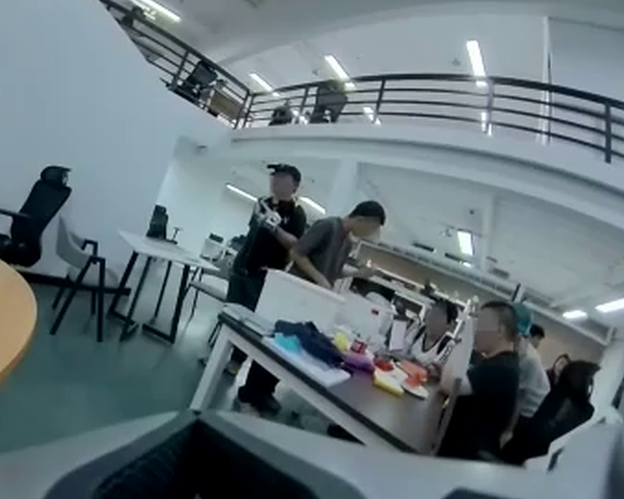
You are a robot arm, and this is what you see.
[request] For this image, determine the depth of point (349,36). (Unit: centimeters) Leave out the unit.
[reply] 407.1
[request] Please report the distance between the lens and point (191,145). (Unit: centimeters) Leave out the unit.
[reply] 521.9
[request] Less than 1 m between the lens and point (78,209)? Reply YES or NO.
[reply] NO
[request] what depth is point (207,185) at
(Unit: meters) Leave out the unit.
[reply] 5.880
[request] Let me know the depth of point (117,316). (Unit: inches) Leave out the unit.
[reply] 73.0
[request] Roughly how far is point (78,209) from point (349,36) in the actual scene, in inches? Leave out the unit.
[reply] 180.3
